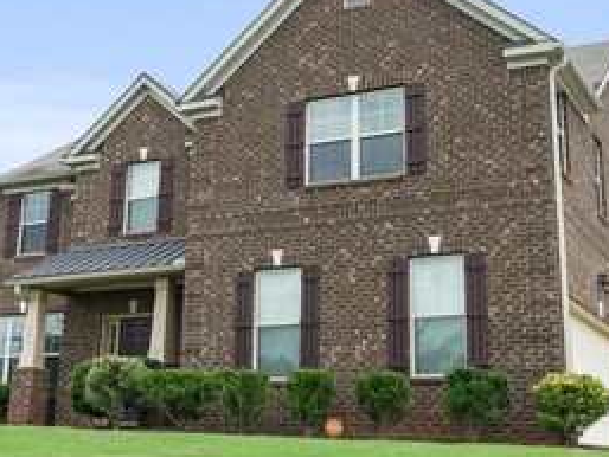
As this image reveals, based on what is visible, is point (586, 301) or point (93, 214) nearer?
point (586, 301)

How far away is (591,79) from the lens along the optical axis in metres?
20.3

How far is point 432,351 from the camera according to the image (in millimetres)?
15643

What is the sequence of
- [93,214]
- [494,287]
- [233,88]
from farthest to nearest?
[93,214] → [233,88] → [494,287]

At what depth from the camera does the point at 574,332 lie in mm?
16886

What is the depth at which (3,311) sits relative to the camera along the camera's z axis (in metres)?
23.5

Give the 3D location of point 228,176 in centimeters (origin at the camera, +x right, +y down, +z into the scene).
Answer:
(-148, -103, 1829)

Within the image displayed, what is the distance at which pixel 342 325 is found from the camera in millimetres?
16411

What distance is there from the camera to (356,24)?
17.5m

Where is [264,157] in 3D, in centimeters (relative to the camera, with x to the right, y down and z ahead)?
(-77, -137, 1798)

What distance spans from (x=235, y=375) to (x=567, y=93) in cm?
796

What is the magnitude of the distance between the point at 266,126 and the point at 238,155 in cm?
80

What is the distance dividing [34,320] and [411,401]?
9424 mm

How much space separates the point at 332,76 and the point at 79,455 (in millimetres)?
9164

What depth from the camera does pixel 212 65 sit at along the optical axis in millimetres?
18750

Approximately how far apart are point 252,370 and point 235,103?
5.34 meters

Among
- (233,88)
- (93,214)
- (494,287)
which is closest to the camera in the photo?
(494,287)

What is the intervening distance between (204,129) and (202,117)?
26 centimetres

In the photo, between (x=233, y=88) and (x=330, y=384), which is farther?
(x=233, y=88)

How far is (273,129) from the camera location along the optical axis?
18.0 m

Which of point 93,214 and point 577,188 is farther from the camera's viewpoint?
point 93,214

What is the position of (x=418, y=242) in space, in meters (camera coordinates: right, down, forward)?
(1.93, 0.23, 16.04)

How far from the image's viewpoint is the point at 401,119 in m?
16.8
